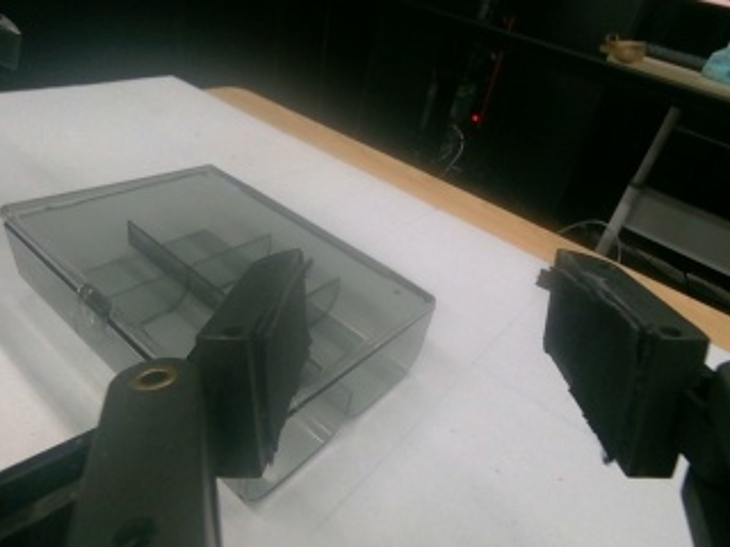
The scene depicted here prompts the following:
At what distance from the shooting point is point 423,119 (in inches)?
71.33

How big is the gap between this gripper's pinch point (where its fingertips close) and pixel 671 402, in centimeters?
5.3

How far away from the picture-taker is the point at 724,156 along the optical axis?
131.2 centimetres

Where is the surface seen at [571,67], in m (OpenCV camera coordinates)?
(0.435, -0.435, 1.019)

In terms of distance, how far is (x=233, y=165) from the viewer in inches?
17.66

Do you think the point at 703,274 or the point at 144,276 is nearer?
the point at 144,276

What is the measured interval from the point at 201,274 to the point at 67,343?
7.3cm

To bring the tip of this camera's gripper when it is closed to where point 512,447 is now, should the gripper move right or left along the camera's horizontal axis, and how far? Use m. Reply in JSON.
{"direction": "right", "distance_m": 0.058}

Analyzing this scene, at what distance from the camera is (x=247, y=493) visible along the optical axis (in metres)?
0.194

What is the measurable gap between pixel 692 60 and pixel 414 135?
33.57 inches

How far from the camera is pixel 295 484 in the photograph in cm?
20.9

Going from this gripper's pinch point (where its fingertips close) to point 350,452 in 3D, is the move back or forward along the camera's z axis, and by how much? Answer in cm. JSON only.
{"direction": "forward", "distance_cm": 11.3}

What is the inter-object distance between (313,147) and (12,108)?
276 mm

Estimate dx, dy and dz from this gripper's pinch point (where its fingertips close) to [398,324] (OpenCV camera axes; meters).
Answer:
(0.001, 0.017, 0.119)

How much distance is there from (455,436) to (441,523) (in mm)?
46

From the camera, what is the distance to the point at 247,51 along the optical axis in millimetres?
1237

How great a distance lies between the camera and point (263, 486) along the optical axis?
0.652 ft

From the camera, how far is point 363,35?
5.006 ft

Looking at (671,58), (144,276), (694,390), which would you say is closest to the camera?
(694,390)

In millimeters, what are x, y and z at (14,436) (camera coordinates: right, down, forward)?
(-142, 67, 208)

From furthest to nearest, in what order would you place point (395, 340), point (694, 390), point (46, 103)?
1. point (46, 103)
2. point (395, 340)
3. point (694, 390)

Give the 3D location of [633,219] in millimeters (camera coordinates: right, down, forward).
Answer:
(855, -171, 1535)

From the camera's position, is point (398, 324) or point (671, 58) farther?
point (671, 58)

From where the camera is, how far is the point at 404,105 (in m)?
1.633

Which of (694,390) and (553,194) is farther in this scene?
(553,194)

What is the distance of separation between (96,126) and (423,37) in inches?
50.65

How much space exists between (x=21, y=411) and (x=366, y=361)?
0.149m
